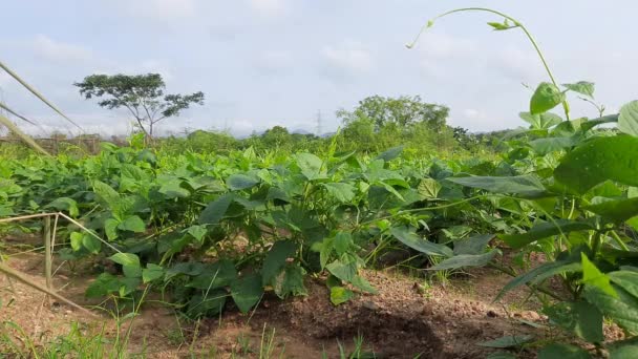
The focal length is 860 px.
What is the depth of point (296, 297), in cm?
155.7
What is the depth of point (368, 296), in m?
1.511
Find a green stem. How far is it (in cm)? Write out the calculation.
Position in the image: (516, 24)
Opposite edges: (441, 14), (569, 108)
Size in pixels = √((569 − 441)² + (108 − 14)²) = 159 px
Real size ≈ 22.5 cm
Depth = focal length × real size ÷ size in pixels = 860 × 22.5 ÷ 159 = 121.7 cm
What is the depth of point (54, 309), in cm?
158.8
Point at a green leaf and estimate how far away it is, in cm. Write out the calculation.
Position in the image: (503, 184)
Opposite edges: (446, 178), (544, 187)
Size in pixels = √((544 − 446)² + (187 − 178)²) = 98 px
Real size ≈ 12.3 cm
Depth = focal length × real size ÷ size in pixels = 860 × 12.3 ÷ 98 = 107.9 cm
